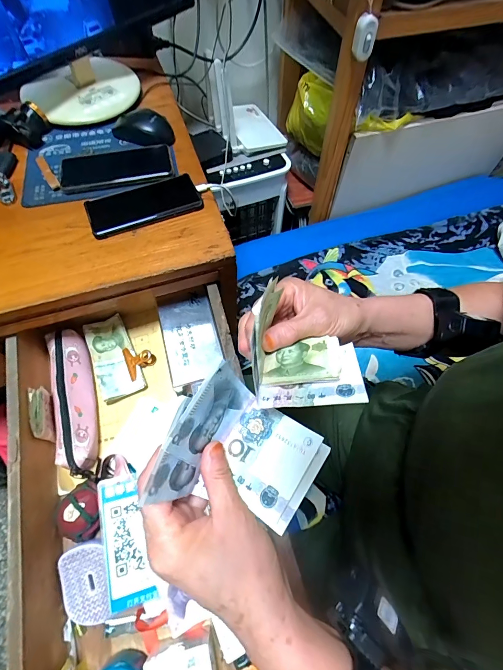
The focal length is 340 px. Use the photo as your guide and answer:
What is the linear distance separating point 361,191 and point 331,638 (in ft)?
3.032

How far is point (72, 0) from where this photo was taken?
19.61 inches

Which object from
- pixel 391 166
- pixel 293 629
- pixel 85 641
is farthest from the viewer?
pixel 391 166

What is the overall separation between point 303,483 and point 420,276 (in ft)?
2.351

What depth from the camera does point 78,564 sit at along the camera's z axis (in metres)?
0.415

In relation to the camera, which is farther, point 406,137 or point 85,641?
point 406,137

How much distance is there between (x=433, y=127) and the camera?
777 mm

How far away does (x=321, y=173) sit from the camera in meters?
0.813

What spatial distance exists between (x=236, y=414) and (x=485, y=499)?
0.197 metres

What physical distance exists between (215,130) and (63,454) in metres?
0.799

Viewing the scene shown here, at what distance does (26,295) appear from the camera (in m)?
0.421

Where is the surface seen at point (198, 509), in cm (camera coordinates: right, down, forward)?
(-4.3, 14.2, 27.2)

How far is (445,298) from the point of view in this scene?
369mm

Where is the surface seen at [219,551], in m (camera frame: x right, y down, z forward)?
(-0.021, 0.141, 0.219)

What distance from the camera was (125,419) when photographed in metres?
0.510

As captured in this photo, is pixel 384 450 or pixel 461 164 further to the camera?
pixel 461 164

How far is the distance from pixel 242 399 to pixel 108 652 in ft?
1.302

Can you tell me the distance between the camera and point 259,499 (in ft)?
0.812

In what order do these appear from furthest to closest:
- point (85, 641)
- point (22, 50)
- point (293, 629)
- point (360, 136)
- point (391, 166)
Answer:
point (391, 166) > point (360, 136) > point (22, 50) > point (85, 641) > point (293, 629)

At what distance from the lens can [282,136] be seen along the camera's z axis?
0.848 m

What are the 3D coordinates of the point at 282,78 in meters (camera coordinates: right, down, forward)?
(0.077, -0.636, 0.830)

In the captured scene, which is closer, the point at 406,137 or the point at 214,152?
the point at 406,137

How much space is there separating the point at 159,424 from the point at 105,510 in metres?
0.124
